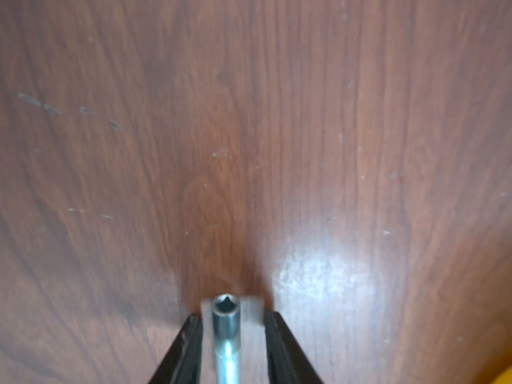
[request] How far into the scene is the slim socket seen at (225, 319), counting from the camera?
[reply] 9.0 cm from the camera.
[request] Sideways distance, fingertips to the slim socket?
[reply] Approximately 0.5 cm left.
